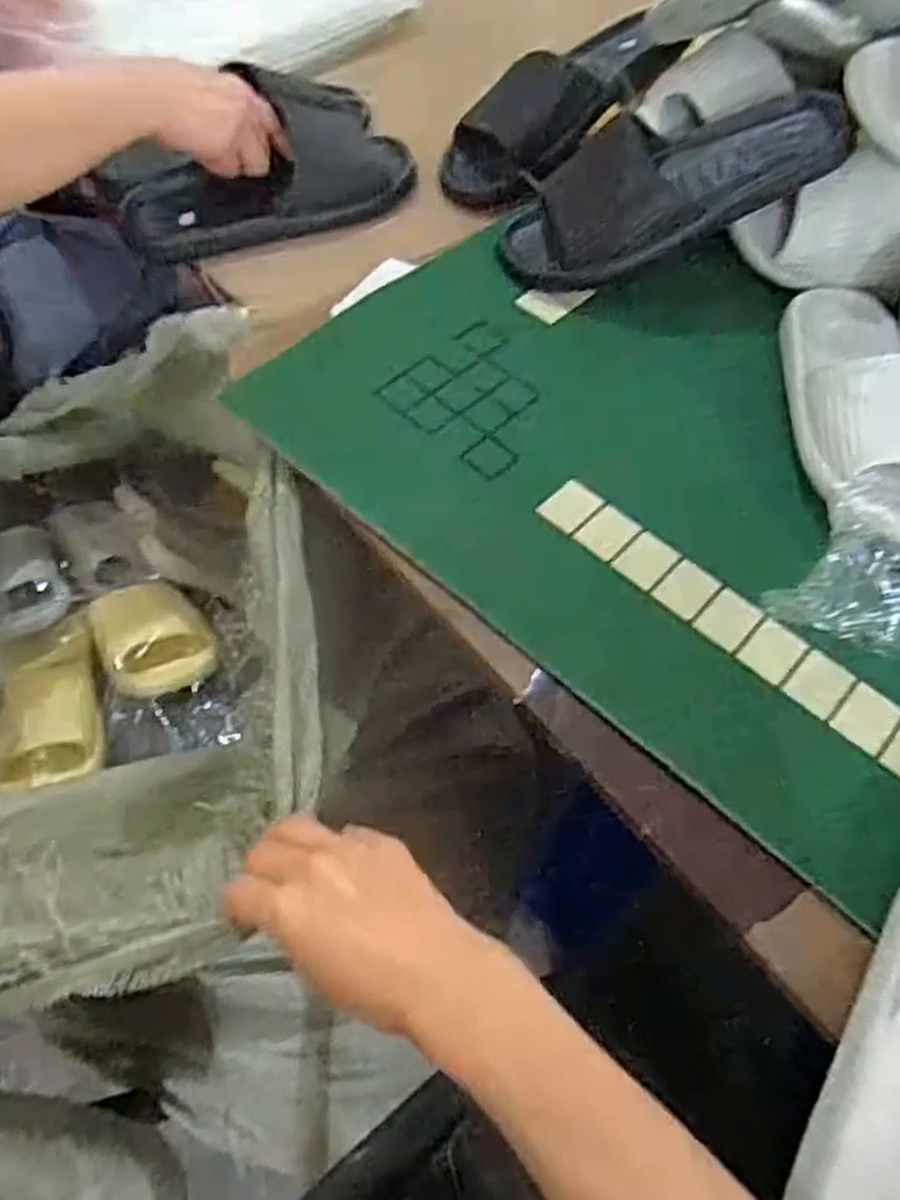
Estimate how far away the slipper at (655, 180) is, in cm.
62.3
